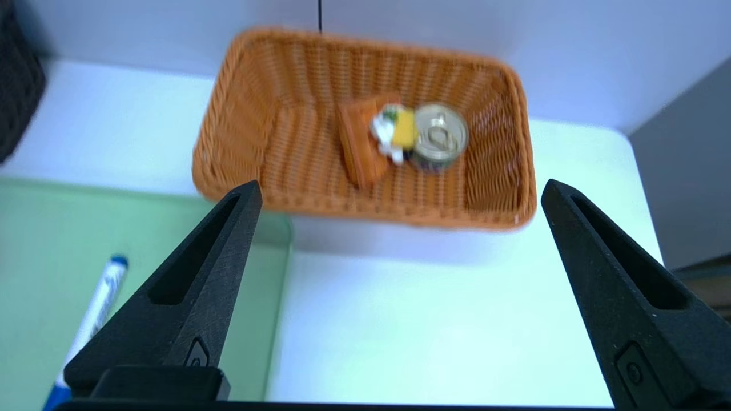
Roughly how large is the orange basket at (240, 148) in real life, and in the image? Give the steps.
Physical span ≈ 29.9 cm
Edge pixels: (206, 110), (532, 154)
Apparent span = √((532 − 206)² + (154 − 110)²) = 329 px
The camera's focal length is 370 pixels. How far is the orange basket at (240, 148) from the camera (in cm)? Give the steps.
Depth = focal length × physical span ÷ apparent span = 370 × 29.9 ÷ 329 = 33.6 cm
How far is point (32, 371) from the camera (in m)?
0.30
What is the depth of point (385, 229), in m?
0.39
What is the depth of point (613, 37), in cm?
36.3
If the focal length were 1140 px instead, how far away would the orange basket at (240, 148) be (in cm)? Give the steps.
Depth = focal length × physical span ÷ apparent span = 1140 × 29.9 ÷ 329 = 103.6 cm
